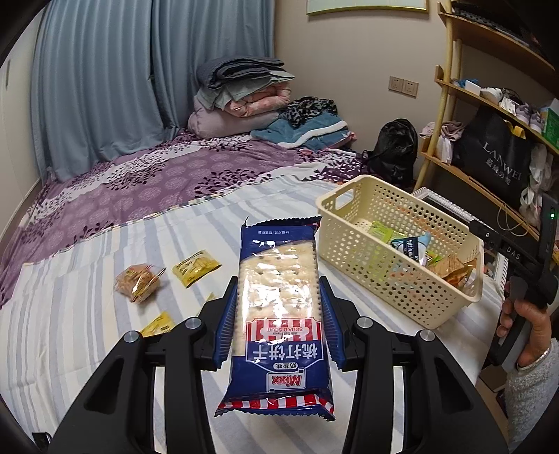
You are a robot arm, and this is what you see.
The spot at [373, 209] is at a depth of 17.3 inches.
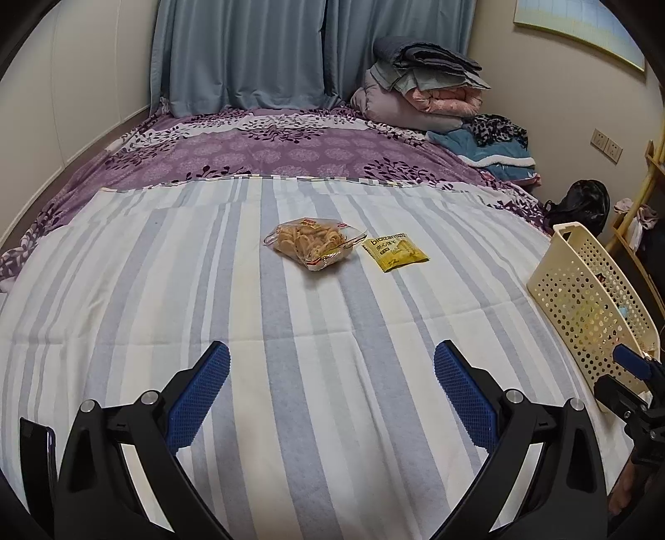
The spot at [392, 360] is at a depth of 8.5 inches.
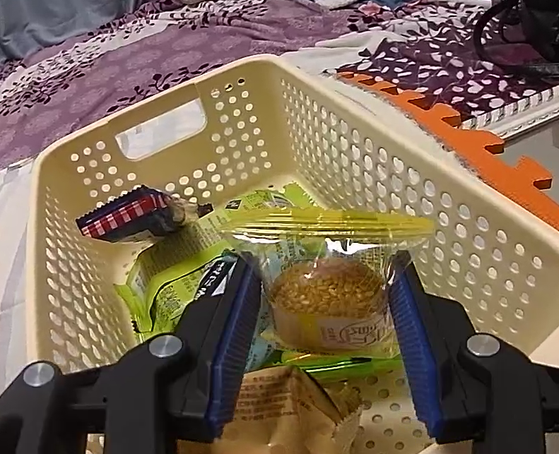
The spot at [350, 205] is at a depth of 10.9 inches.
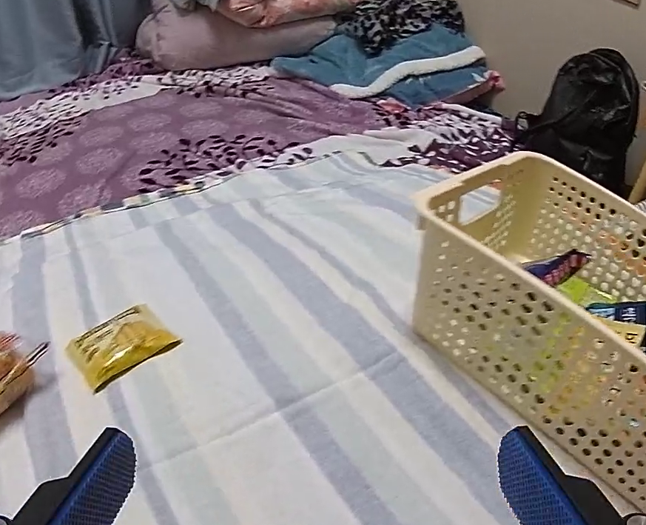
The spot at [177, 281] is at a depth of 15.1 inches.
